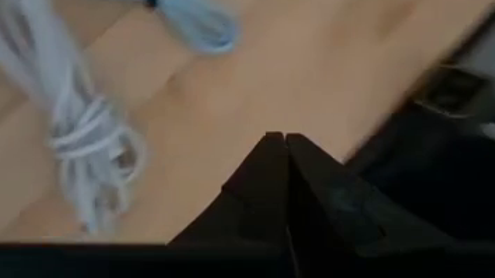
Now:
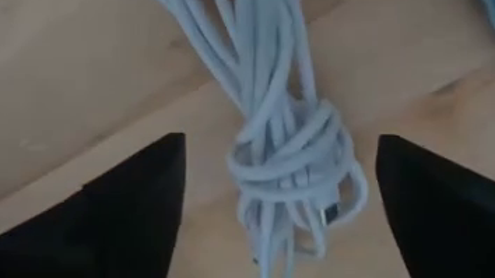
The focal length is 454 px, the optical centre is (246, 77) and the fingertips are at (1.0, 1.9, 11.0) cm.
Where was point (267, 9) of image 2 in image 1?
[55, 44]
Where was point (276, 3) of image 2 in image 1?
[60, 40]
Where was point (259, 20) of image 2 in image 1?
[51, 51]
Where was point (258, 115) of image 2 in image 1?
[61, 102]
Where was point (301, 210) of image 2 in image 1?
[100, 161]
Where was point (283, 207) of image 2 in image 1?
[88, 162]
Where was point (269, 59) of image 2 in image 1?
[61, 72]
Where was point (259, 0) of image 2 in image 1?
[48, 35]
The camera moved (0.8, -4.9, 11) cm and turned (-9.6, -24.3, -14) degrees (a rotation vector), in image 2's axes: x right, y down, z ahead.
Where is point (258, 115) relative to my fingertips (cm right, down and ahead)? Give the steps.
In image 1: (61, 102)
Lens distortion: small
With the camera's turn undone = (61, 102) rotated by (9.6, 24.3, 14) degrees = (269, 6)
Disparity in y = 6 - 115 = -109 px
Pixels from centre = 6 - 77 = -71 px
Depth = (focal length · move down - pixels from centre · move ahead) / disparity = (454 · (-4.9) - (-71) · 11) / (-109) = (-2224.6 - (-781)) / (-109) = -1443.6 / (-109) = 13.2 cm
Right of the camera = (x - centre x) · depth / focal length = (258 - 246) · 13.2 / 454 = 0.3 cm
Down from the camera = (y - centre y) · depth / focal length = (115 - 77) · 13.2 / 454 = 1.1 cm
From the fingertips = (right, down, depth) - fingertips = (0.3, 1.1, 13.2) - (1.0, 1.9, 11.0) = (-0.7, -0.8, 2.2) cm
Between the fingers? no
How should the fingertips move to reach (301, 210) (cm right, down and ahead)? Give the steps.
In image 1: (100, 161)
Lens distortion: small
With the camera's turn undone = (100, 161) rotated by (9.6, 24.3, 14) degrees = (291, 69)
Disparity in y = 69 - 210 = -141 px
Pixels from centre = 69 - 77 = -8 px
Depth = (focal length · move down - pixels from centre · move ahead) / disparity = (454 · (-4.9) - (-8) · 11) / (-141) = (-2224.6 - (-88)) / (-141) = -2136.6 / (-141) = 15.2 cm
Right of the camera = (x - centre x) · depth / focal length = (301 - 246) · 15.2 / 454 = 1.8 cm
Down from the camera = (y - centre y) · depth / focal length = (210 - 77) · 15.2 / 454 = 4.5 cm
From the fingertips = (right, down, depth) - fingertips = (1.8, 4.5, 15.2) - (1.0, 1.9, 11.0) = (0.8, 2.6, 4.2) cm
Between the fingers? no
